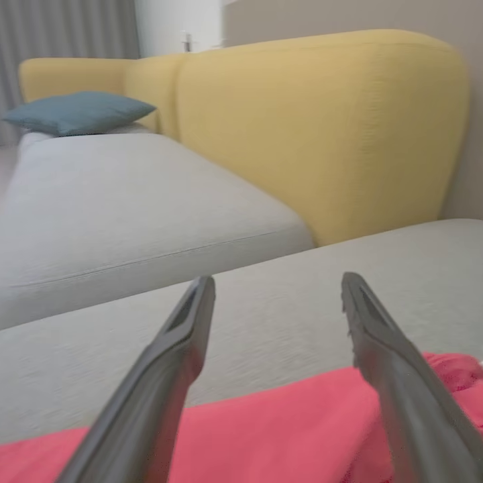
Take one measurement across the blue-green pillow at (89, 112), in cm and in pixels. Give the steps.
Physical size ≈ 65.9 cm
Edges: (2, 118), (155, 108)
Size in the image = √((155 − 2)² + (118 − 108)²) = 153 px
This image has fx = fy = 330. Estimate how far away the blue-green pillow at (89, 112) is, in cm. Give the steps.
Distance = focal length × physical size / size in the image = 330 × 65.9 / 153 = 142.1 cm
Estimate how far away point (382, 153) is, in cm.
58.7
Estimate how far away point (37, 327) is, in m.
0.31
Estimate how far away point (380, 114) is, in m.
0.56
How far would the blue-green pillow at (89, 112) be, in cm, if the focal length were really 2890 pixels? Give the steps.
Distance = focal length × physical size / size in the image = 2890 × 65.9 / 153 = 1244.8 cm
